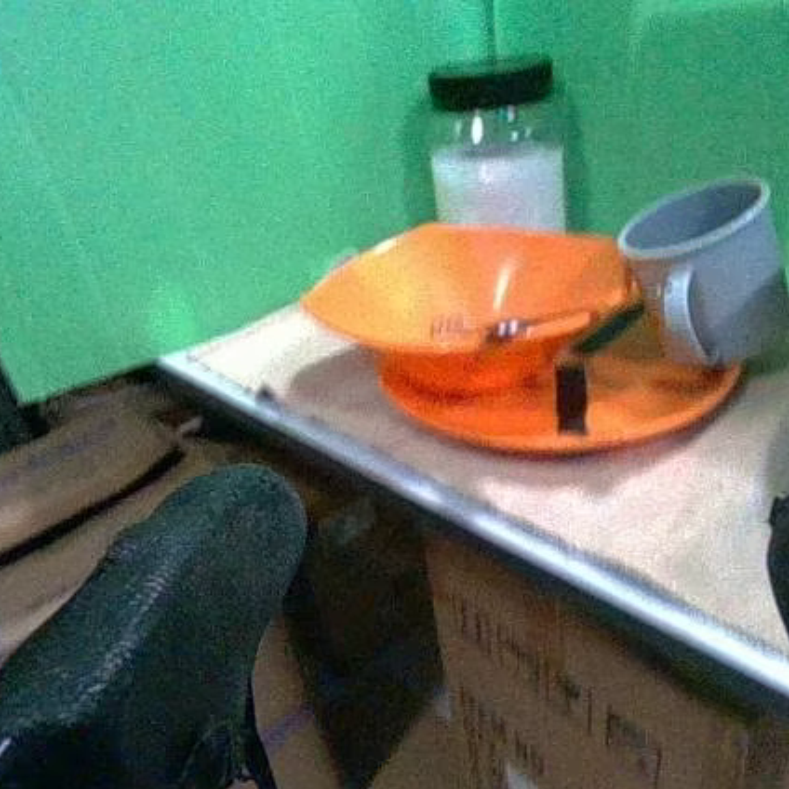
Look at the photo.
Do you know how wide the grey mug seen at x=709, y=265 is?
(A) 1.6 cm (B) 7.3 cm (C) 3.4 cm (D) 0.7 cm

(B)

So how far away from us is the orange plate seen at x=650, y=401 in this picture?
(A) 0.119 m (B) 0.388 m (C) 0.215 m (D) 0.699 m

(B)

